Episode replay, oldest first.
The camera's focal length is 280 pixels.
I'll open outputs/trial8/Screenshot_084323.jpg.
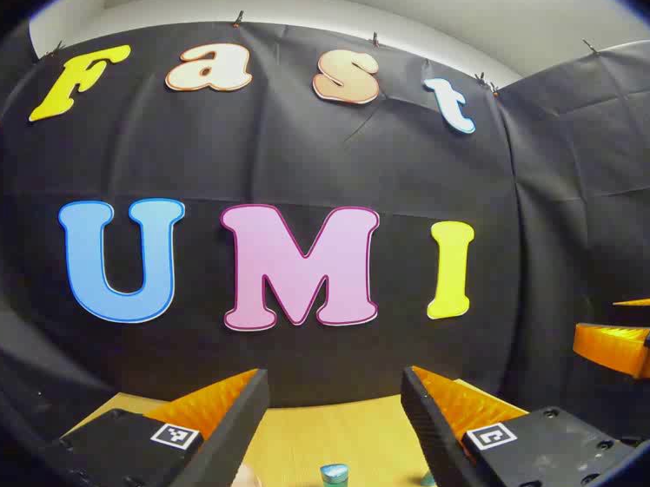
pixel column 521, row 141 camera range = 896 mm
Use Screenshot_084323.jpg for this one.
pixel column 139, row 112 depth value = 566 mm
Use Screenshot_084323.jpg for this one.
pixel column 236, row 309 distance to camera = 610 mm
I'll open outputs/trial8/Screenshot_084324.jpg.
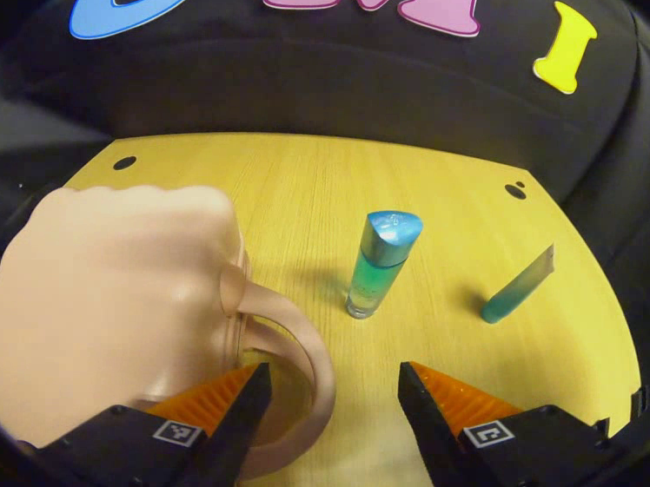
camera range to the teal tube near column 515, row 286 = 247 mm
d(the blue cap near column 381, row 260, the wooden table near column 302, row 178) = 306 mm
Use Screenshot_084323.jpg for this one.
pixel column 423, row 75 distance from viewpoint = 901 mm
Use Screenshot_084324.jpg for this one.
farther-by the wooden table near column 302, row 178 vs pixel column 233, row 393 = 358 mm
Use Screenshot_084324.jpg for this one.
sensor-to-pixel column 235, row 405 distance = 96 mm
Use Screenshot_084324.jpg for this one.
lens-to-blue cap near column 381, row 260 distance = 204 mm
